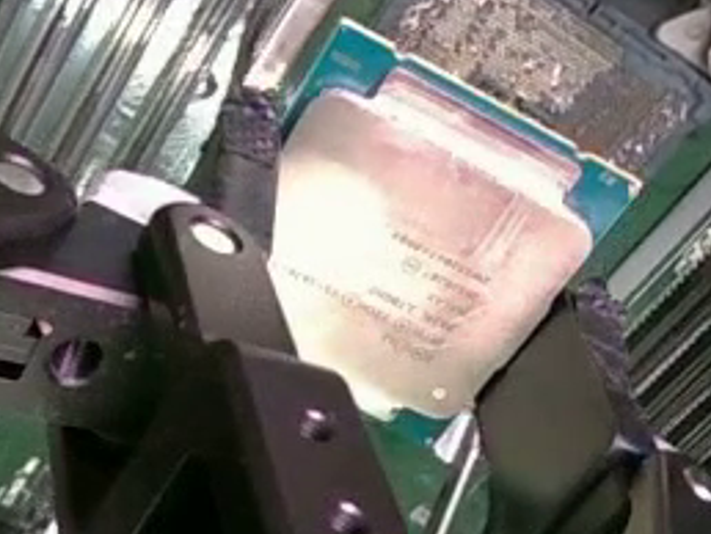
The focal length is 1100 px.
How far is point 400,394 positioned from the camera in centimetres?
15.8

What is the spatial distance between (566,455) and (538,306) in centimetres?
2.4

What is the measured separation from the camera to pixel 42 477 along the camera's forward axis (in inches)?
8.88

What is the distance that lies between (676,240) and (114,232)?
10.9 centimetres

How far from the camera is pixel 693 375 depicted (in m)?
0.20

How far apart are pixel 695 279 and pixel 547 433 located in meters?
0.07

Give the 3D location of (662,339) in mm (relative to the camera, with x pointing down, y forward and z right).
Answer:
(13, 197, 55)

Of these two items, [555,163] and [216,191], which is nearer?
[216,191]

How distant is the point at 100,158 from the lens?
18.5 centimetres

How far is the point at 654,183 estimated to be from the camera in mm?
183

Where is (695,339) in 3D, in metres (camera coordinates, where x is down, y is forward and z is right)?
(0.013, 0.196, 0.060)

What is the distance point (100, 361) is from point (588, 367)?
0.209 ft

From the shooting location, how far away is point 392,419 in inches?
6.44

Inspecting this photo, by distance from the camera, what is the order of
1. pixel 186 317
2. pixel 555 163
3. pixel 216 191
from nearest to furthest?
pixel 186 317 → pixel 216 191 → pixel 555 163

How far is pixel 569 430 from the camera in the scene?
13.5 cm

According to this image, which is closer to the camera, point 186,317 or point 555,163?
point 186,317

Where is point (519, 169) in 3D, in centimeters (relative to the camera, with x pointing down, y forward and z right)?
(-1.2, 14.3, 2.1)

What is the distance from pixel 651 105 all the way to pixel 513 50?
2.4cm

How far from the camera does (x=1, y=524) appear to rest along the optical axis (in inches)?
9.13

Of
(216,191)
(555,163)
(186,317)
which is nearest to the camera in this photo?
(186,317)

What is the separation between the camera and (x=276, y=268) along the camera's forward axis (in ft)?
0.48

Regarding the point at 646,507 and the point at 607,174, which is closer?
the point at 646,507

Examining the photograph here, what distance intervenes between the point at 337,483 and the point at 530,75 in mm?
107
